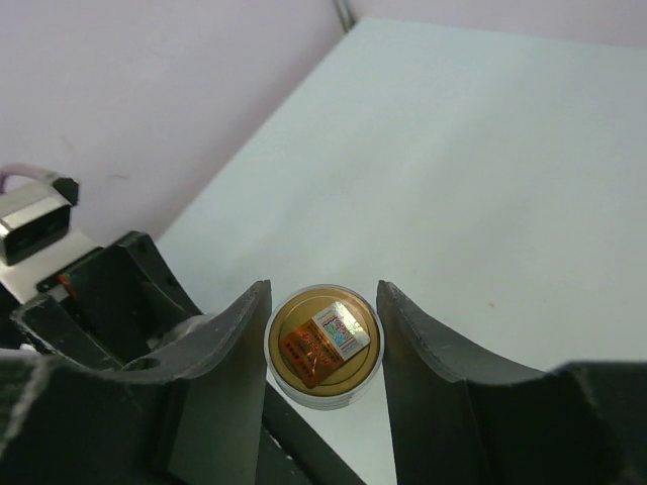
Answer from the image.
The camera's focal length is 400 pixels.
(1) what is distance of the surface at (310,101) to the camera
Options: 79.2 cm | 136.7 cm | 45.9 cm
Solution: 79.2 cm
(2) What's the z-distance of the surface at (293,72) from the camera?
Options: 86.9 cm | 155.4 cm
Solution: 86.9 cm
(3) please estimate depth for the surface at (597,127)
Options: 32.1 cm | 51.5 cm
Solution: 51.5 cm
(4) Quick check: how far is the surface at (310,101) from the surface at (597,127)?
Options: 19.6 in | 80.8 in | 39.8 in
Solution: 19.6 in
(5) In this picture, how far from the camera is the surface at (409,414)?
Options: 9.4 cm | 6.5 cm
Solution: 9.4 cm
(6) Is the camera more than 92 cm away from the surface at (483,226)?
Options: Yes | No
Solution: No
